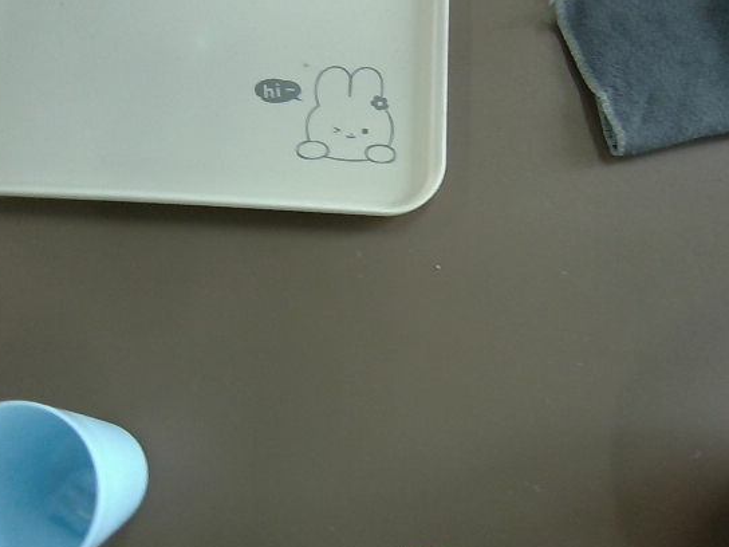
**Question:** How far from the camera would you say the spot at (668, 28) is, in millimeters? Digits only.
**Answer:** 386

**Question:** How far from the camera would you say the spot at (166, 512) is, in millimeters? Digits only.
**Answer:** 334

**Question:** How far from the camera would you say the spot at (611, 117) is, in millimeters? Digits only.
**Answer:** 366

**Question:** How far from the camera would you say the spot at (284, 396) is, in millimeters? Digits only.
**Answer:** 346

